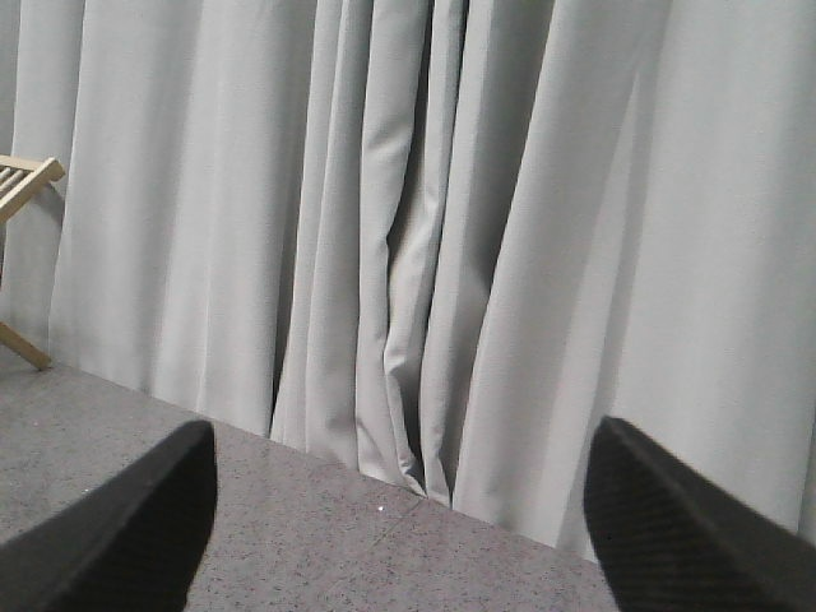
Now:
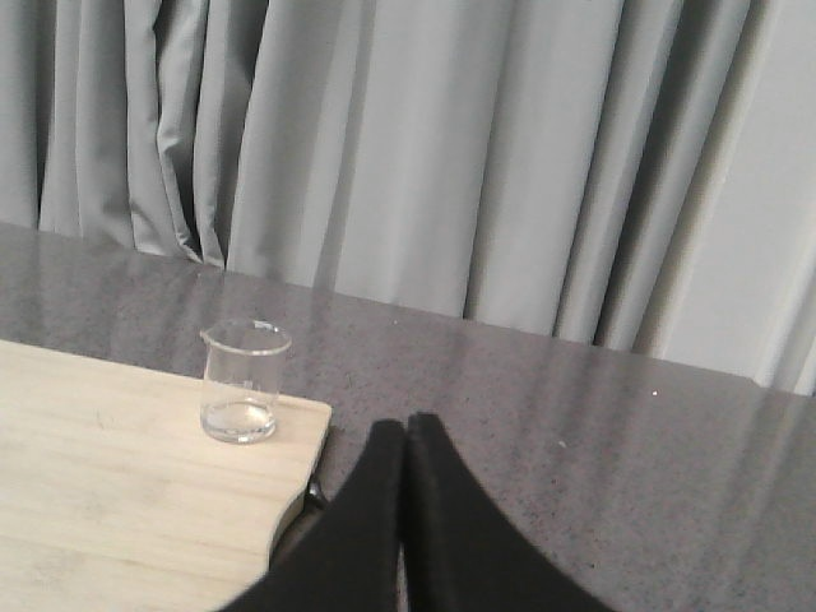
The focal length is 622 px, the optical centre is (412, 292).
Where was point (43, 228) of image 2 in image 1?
[274, 439]
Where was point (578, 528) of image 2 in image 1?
out of view
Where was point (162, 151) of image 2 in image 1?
[388, 370]
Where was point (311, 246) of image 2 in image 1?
[557, 490]
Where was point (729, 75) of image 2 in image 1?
out of view
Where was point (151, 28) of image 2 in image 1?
[384, 240]
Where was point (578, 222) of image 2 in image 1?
out of view
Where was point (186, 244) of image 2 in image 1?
[409, 473]
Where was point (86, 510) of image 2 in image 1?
out of view
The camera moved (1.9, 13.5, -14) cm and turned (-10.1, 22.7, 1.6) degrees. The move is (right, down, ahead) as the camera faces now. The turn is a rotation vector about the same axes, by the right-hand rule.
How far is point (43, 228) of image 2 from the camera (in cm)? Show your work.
Same point in image 1: (274, 439)
Lens distortion: small
With the camera's turn undone = (274, 439) rotated by (10.1, -22.7, -1.6) degrees = (-14, 350)
Parallax in y = 350 - 228 = 122 px
Pixels from centre = 350 - 292 = 58 px
Depth = (focal length × move down - pixels from centre × move ahead) / parallax = (622 × 13.5 - 58 × (-14)) / 122 = (8397 - (-812)) / 122 = 9209 / 122 = 75.5 cm
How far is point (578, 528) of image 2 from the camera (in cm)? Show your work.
Same point in image 1: out of view, so can't triangulate
Estimated depth ≈ 38.9 cm
